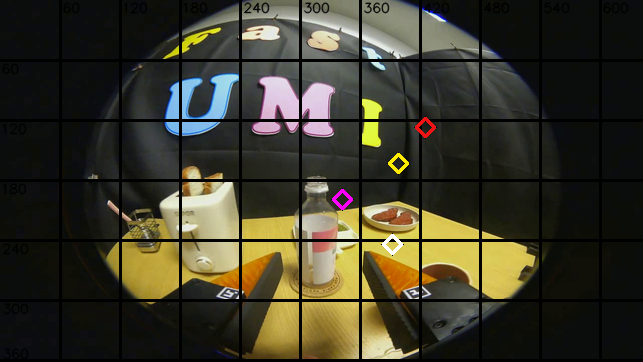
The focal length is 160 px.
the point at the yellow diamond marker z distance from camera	103.4 cm
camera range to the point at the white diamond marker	37.6 cm
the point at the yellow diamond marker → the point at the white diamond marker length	81.4 cm
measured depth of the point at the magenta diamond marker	81.3 cm
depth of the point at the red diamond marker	94.8 cm
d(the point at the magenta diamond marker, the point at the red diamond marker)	85.1 cm
